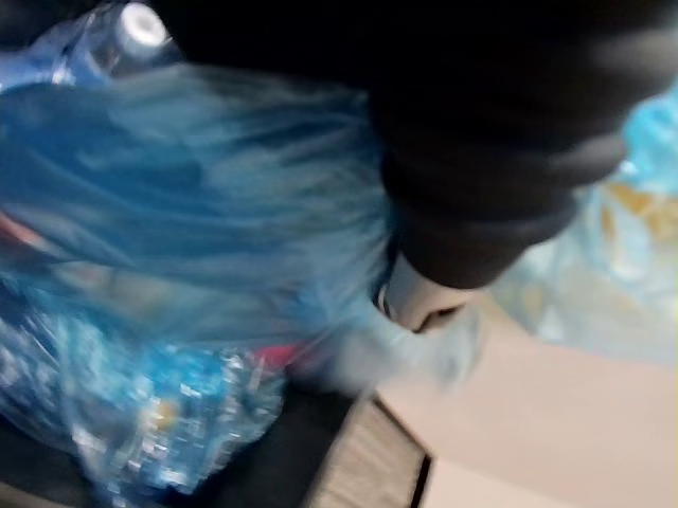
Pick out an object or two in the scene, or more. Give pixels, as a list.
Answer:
- bag (192, 211)

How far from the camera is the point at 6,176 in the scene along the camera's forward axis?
114 mm

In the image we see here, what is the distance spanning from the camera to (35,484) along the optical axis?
0.157m

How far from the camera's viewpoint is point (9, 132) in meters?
0.114

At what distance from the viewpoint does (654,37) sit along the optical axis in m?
0.095

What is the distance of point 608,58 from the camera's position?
9.5 centimetres
